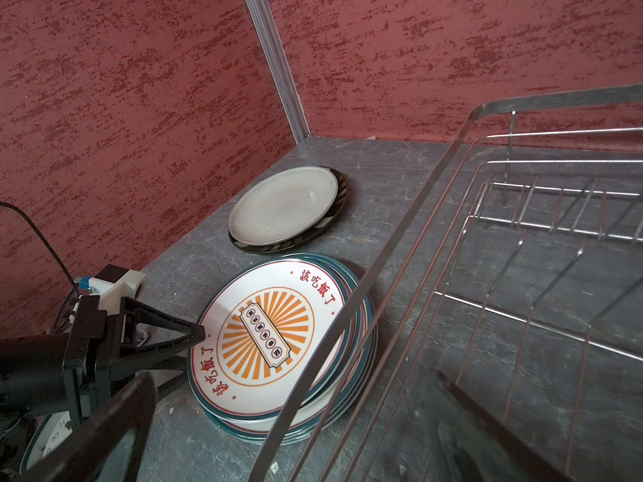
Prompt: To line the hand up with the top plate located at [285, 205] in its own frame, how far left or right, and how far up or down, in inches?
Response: Right by 0.3in and down by 3.6in.

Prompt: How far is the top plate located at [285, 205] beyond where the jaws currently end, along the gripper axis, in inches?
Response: 15.9in.

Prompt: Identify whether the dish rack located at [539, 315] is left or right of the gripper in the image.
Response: Right.

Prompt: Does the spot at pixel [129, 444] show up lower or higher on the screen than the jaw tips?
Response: Lower.

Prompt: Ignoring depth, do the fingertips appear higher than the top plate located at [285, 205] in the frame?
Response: No.

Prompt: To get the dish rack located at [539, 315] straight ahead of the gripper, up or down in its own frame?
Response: Down.

